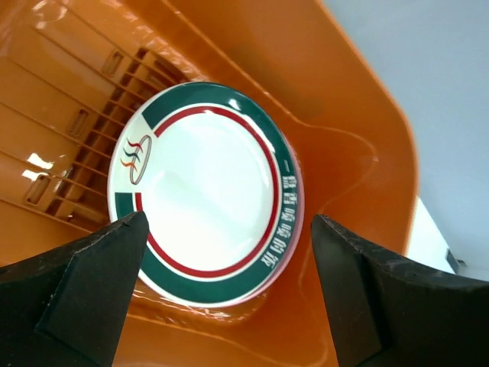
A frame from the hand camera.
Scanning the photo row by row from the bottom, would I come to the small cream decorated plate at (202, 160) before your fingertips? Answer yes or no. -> no
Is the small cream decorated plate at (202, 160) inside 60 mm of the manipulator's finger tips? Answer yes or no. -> no
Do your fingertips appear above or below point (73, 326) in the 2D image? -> above
